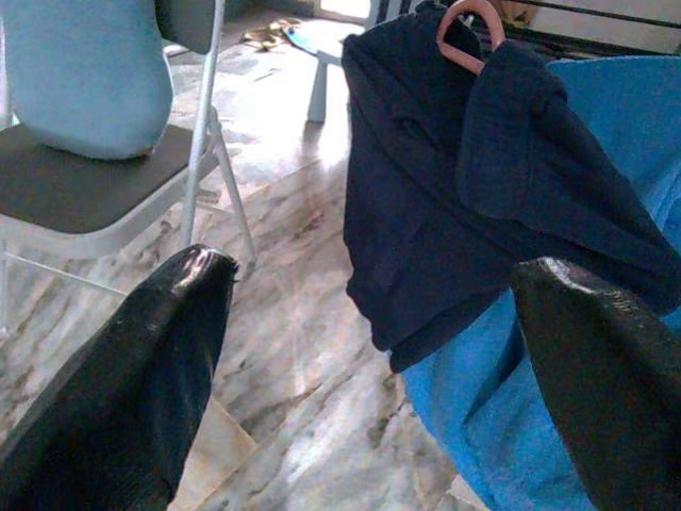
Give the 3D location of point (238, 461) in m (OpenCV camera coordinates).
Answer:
(-0.190, 0.389, 0.793)

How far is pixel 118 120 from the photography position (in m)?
0.687

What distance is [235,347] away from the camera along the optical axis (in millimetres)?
957

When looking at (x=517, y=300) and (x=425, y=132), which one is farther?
(x=425, y=132)

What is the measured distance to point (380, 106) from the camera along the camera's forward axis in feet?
1.257

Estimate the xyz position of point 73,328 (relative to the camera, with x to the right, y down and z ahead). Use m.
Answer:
(-0.596, 0.173, 0.953)

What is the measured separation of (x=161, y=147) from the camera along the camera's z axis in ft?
2.574

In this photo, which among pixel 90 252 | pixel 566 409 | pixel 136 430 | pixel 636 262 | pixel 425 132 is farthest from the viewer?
pixel 90 252

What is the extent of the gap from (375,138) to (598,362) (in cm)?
35.2

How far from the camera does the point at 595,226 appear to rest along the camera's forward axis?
9.22 inches

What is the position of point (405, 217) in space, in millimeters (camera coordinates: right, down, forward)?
(56, -29, 381)

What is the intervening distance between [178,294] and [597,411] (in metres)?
0.072

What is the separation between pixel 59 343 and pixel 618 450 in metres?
1.092

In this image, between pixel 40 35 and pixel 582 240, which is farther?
pixel 40 35

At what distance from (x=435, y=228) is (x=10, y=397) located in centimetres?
91.9

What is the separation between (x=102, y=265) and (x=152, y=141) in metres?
0.515

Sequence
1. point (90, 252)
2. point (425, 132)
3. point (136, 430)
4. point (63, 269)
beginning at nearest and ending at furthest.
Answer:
point (136, 430)
point (425, 132)
point (90, 252)
point (63, 269)

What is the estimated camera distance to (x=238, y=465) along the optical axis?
787 millimetres

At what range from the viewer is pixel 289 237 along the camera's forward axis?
1.223 meters

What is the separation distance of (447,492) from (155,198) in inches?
28.51

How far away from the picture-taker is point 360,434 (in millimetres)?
841

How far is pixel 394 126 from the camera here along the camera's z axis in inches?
14.54

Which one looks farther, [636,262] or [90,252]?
[90,252]
